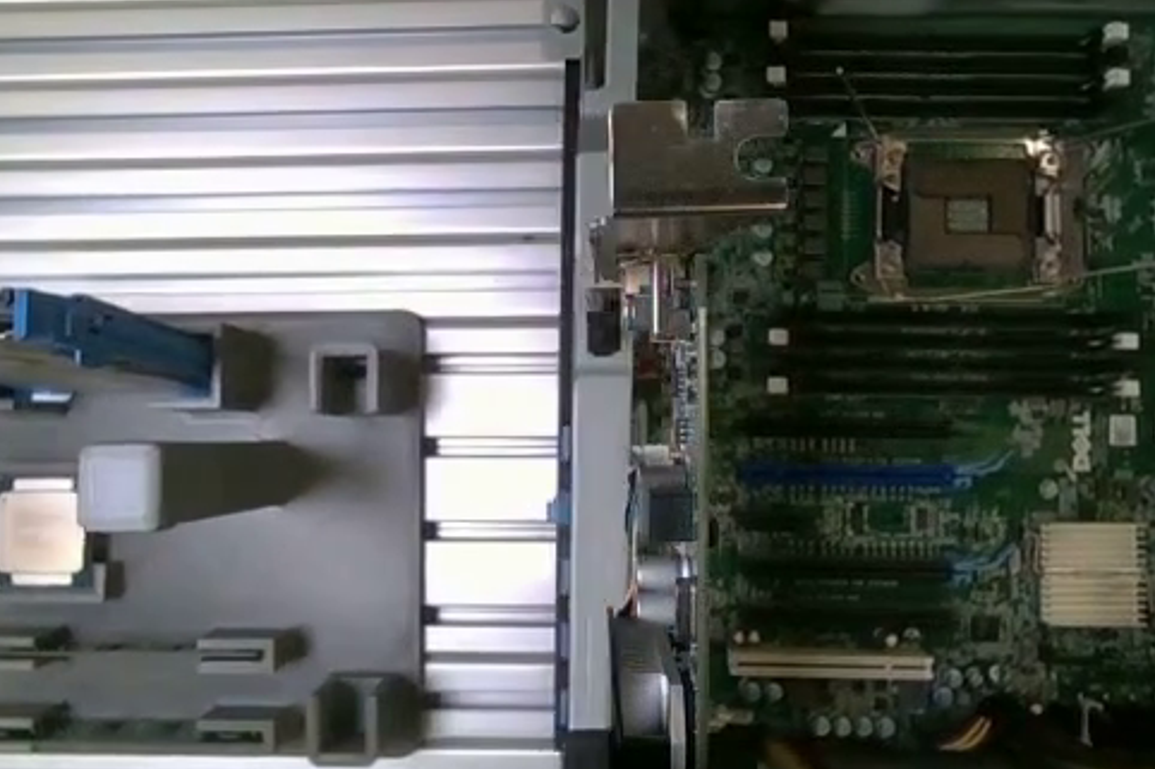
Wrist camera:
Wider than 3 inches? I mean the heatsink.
no
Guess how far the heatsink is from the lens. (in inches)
15.6 inches
